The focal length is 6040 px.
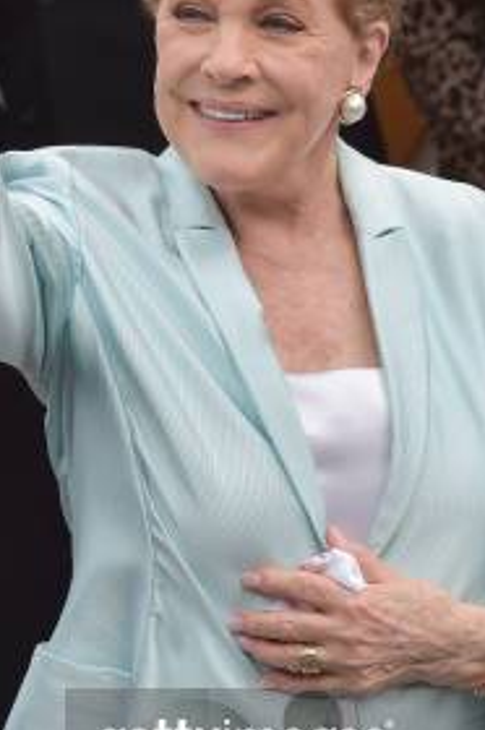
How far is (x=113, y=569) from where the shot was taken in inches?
181

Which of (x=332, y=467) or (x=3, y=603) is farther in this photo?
(x=3, y=603)

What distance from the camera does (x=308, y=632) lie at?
14.9 feet

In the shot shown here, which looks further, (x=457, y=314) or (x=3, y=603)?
(x=3, y=603)

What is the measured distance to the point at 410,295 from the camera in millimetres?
4742

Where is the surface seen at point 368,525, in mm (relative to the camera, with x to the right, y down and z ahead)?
(97, 123, 4652)

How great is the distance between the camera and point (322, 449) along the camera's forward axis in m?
4.64

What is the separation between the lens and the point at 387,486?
4621mm

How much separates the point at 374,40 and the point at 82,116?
2.72 metres

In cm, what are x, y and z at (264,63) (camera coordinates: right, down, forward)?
(2, -23, 461)

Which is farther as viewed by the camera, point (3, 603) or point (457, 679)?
point (3, 603)

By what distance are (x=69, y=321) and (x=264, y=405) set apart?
177mm

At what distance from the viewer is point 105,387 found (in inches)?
181

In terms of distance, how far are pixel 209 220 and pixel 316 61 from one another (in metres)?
0.15

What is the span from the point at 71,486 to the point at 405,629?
0.30m

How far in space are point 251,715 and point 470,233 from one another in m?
0.49

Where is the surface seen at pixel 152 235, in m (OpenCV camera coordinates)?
(-0.07, -0.10, 4.70)

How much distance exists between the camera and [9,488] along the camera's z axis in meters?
7.89

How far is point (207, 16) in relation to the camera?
15.2 feet

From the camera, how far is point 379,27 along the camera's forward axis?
4.81 metres

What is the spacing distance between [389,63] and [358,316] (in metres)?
3.54
